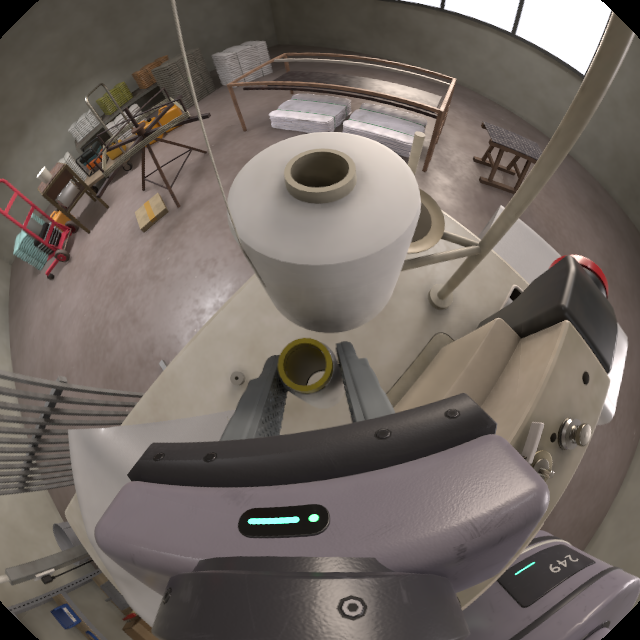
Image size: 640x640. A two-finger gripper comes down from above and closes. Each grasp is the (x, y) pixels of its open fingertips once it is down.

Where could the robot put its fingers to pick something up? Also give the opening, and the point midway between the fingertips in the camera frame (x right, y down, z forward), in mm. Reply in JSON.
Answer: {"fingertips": [[265, 184], [377, 173]], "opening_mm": 56, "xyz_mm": [1, -70, 112]}

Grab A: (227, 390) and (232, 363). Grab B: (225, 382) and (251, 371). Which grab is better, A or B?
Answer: B

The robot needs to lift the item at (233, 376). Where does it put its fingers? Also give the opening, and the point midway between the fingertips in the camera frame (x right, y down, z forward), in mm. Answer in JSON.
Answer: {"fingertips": [[236, 392], [240, 365]], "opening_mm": 41, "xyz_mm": [-122, 88, 364]}

